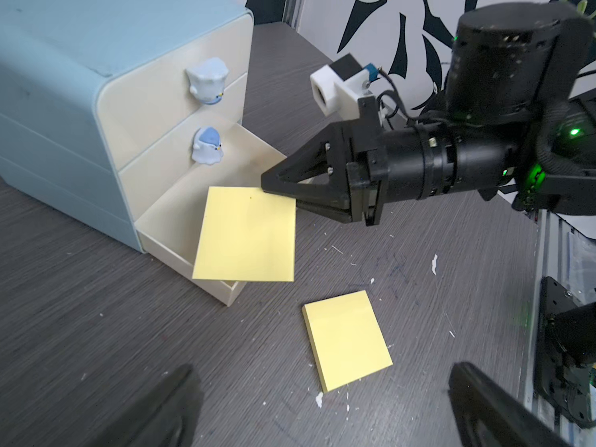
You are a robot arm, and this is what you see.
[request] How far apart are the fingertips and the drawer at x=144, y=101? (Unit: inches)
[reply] Around 7.0 inches to the drawer at x=144, y=101.
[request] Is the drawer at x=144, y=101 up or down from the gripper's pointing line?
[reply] Move up.
